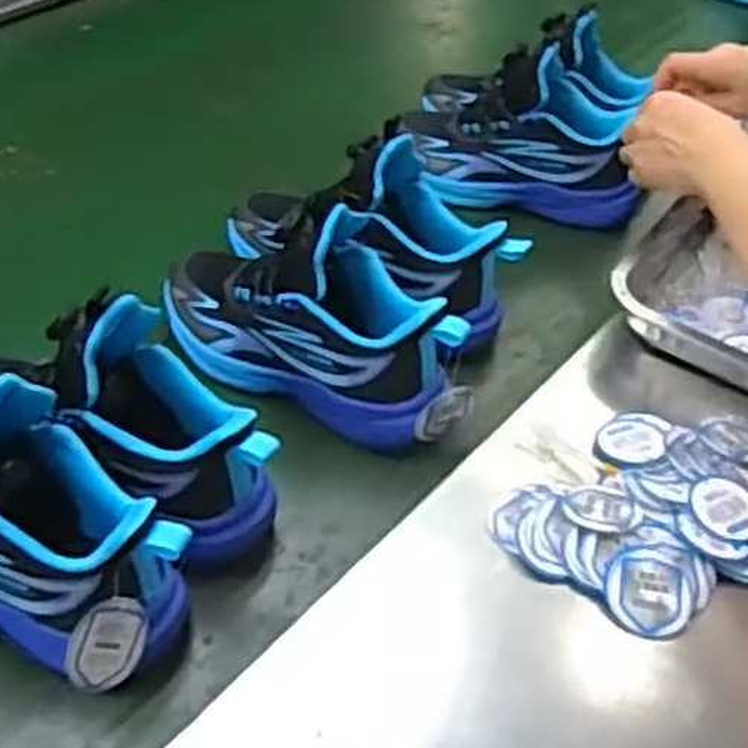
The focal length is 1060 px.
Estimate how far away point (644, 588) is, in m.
0.62
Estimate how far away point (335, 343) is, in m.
0.70
